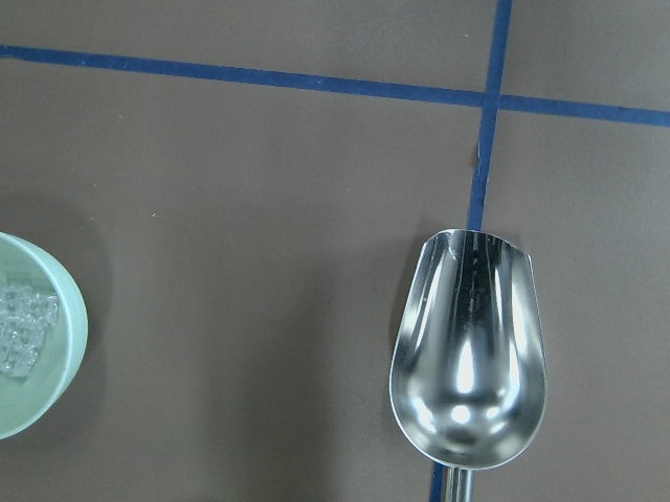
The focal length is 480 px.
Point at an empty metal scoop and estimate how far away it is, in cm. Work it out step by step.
Position in the image: (468, 357)
Edges: (457, 470), (487, 234)
Apparent size = √((487 − 457)² + (470 − 234)²) = 238 px
Actual size ≈ 15.2 cm
Depth = focal length × actual size ÷ apparent size = 480 × 15.2 ÷ 238 = 30.7 cm
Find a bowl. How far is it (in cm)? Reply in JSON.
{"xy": [52, 357], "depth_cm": 33.9}
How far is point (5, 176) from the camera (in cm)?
35.1
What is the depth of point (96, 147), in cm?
34.6
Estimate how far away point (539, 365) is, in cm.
31.1
